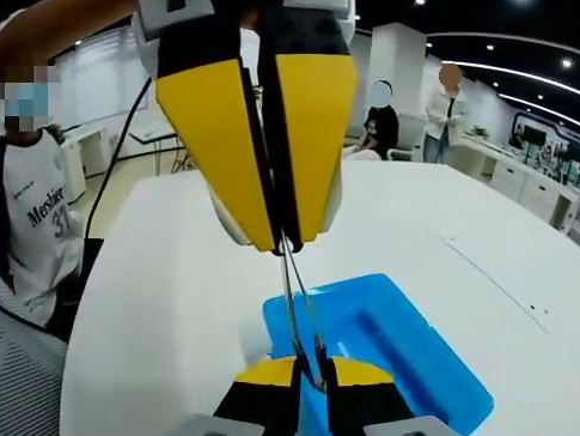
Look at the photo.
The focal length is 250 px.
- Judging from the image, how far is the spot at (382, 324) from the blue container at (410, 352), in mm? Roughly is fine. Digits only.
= 44
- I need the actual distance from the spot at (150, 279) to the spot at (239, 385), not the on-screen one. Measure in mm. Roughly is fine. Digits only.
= 261
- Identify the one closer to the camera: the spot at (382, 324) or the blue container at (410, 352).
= blue container at (410, 352)
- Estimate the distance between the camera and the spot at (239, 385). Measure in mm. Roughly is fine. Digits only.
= 75
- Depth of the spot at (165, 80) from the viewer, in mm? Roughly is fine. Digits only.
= 49
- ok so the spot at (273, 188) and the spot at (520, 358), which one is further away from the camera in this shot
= spot at (520, 358)
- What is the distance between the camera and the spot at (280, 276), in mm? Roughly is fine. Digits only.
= 300
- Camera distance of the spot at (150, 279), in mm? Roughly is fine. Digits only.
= 280
